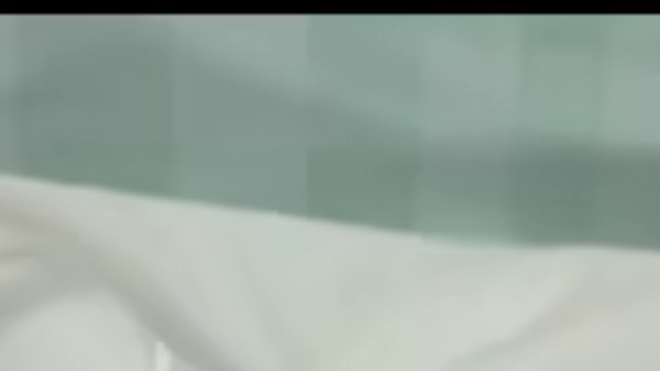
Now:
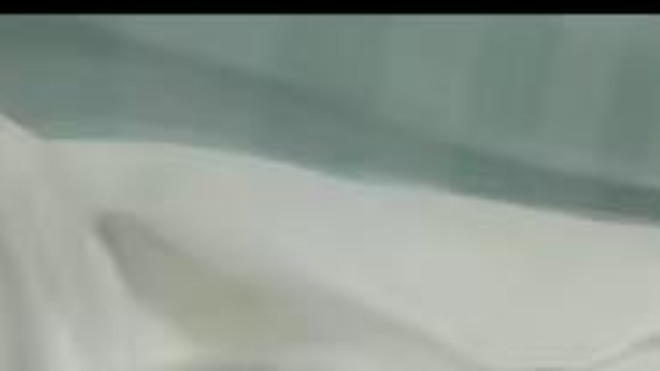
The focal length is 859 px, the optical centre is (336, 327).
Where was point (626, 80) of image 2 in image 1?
out of view
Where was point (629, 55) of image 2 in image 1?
out of view
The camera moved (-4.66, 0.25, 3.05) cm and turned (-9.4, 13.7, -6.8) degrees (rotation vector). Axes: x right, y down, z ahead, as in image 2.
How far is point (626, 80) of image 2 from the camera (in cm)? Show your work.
In image 1: out of view, so can't triangulate
Depth by eye ≈ 30.8 cm
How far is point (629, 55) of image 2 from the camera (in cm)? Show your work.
In image 1: out of view, so can't triangulate
Depth by eye ≈ 30.1 cm
